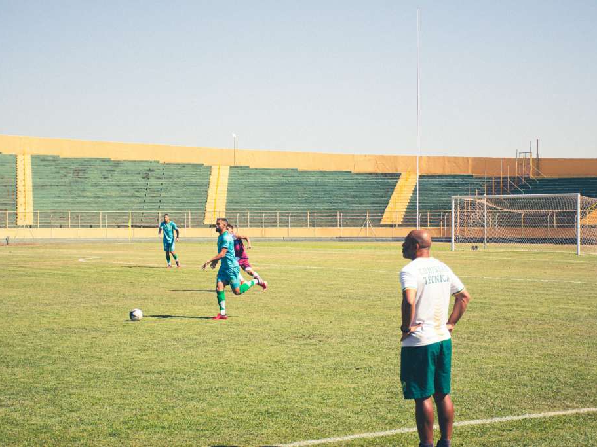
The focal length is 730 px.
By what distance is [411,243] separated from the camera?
5.50 meters

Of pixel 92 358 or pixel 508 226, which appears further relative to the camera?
pixel 508 226

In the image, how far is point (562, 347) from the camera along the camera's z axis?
10.2 metres

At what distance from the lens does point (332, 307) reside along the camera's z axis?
1478 cm

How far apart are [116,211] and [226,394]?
50643mm

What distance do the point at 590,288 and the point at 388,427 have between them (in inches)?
536

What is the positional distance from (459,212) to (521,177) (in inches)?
770

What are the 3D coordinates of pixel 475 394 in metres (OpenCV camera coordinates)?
(1.84, 1.78, 7.57)

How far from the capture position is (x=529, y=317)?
13161mm

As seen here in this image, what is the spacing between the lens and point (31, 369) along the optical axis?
8779mm

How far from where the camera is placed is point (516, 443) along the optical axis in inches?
234

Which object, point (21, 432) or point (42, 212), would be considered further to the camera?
point (42, 212)

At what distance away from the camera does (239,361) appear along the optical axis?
929cm

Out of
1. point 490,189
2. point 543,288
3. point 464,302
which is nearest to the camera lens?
point 464,302

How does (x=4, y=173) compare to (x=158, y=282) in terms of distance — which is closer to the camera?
(x=158, y=282)

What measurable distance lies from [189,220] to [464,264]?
108 feet

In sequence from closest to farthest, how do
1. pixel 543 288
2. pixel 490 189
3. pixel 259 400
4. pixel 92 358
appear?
pixel 259 400
pixel 92 358
pixel 543 288
pixel 490 189

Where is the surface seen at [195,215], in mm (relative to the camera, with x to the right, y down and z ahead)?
(-8315, -636, 58636)

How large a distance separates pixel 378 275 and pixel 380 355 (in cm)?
1304

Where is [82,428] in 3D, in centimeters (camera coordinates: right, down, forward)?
(-190, 181, 638)

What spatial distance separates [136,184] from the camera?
6024cm

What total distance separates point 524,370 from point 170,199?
174 feet

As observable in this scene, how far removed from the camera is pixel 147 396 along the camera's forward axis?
24.7 feet
